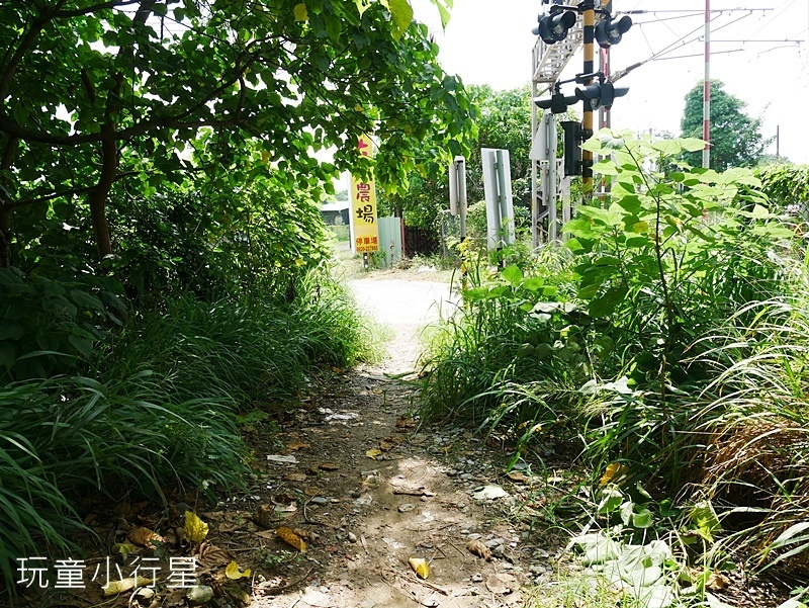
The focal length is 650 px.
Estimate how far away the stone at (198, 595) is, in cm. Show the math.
Endpoints: (186, 595), (214, 595)
Physical span ~ 10.7 cm
Span in the image = 214 - 186 = 28 px
Distance = focal length * physical span / span in the image = 650 * 10.7 / 28 = 248.4 cm
